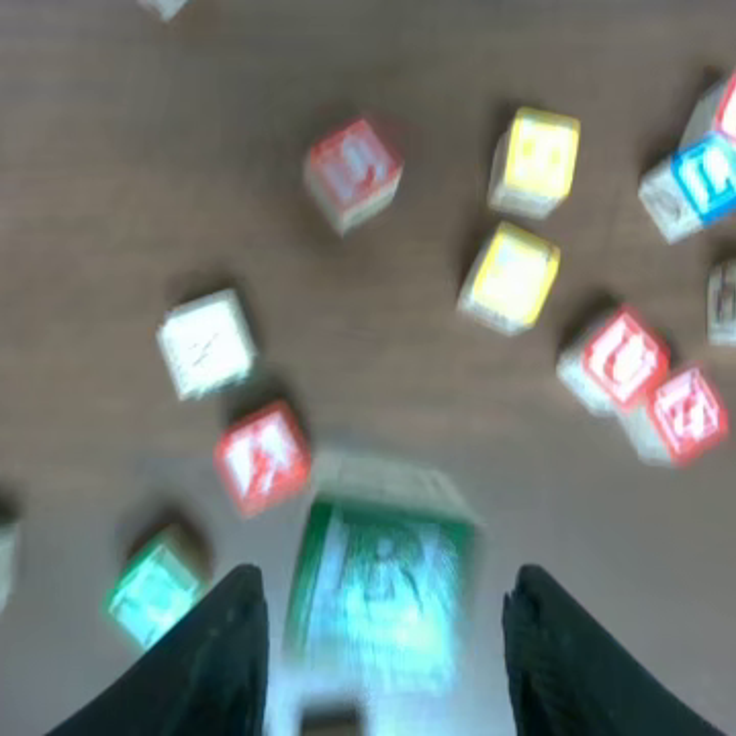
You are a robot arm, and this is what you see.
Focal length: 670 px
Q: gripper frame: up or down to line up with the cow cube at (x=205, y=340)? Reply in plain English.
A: For pointing at the cow cube at (x=205, y=340), the required vertical shift in the gripper's frame is down.
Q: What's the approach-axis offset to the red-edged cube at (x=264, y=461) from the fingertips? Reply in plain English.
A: The approach depth from the fingertips to the red-edged cube at (x=264, y=461) is about 15 cm.
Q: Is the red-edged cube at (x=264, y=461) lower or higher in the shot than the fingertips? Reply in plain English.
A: The red-edged cube at (x=264, y=461) is higher in the shot.
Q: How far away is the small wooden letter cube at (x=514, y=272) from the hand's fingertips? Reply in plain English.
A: From the fingertips, the distance to the small wooden letter cube at (x=514, y=272) comes to 21 cm.
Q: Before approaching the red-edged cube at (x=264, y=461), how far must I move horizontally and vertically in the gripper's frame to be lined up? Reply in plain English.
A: Aligning the claw with the red-edged cube at (x=264, y=461) in gripper coordinates takes 5 cm to the left and 8 cm down.
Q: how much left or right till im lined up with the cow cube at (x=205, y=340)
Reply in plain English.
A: In the left-right direction, the cow cube at (x=205, y=340) is displaced from the claw by 7 cm to the left.
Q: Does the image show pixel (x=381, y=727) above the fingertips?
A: No.
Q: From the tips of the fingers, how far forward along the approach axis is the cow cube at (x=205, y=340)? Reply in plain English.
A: The approach-axis offset between the TCP and the cow cube at (x=205, y=340) is 17 cm.
